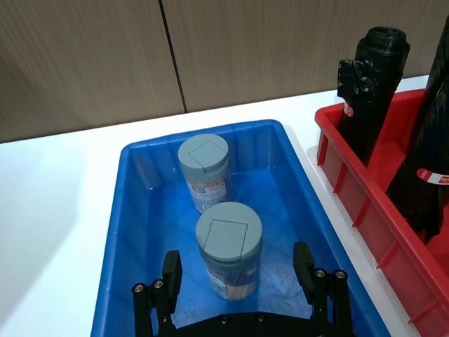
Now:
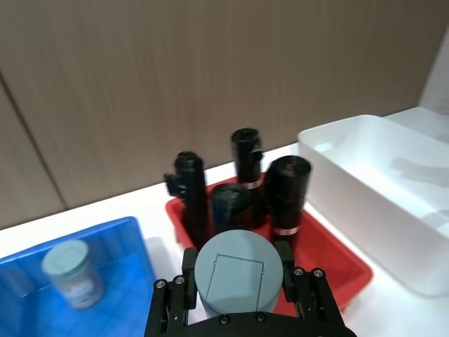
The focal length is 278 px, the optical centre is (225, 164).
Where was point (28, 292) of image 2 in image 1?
[153, 186]
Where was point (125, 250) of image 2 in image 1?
[257, 162]
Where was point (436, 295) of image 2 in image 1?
out of view
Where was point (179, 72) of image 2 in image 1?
out of view
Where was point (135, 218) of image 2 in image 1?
[278, 122]
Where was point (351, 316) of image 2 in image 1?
out of view
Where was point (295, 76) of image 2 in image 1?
out of view
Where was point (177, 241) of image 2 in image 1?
[318, 163]
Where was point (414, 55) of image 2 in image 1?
out of view
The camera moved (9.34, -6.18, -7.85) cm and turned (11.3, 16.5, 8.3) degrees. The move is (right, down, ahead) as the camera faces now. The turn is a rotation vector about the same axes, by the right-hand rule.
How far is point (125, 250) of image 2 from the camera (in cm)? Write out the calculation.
Match in image 1: (257, 162)
Lens distortion: small
With the camera's turn undone = (257, 162) rotated by (-11.3, -16.5, -8.3) degrees = (180, 219)
Parallax in x = 180 - 125 = 55 px
Pixels from centre = 180 - 225 = -45 px
Depth = (focal length * move right - pixels from centre * move ahead) / parallax = (278 * 9.34 - (-45) * (-7.85)) / 55 = (2596.52 - 353.25) / 55 = 2243.27 / 55 = 40.8 cm
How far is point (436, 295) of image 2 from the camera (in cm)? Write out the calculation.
Match in image 1: out of view, so can't triangulate
Estimated depth ~ 34.0 cm
